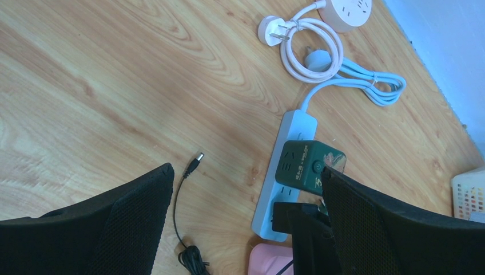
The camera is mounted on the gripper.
To get the plug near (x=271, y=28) to the dark green cube adapter, which way does it have to go in the frame: down or up?
Answer:
down
Is the plug under 80 millimetres wide?
Answer:
yes
Down or up: in the picture, where is the white power strip compared with the plug?
Answer:
down
